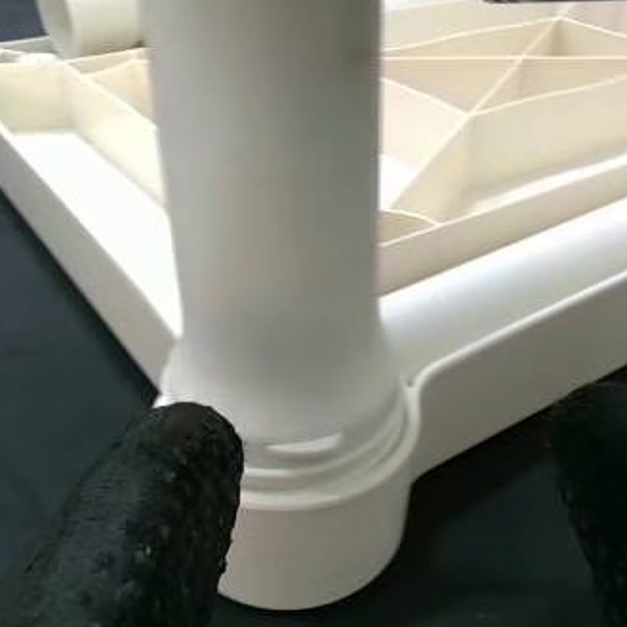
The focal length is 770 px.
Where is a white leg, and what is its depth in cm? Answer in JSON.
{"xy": [260, 2], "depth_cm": 11.3}
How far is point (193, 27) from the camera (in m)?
0.117
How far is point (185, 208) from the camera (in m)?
0.139
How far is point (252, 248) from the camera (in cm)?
13.5
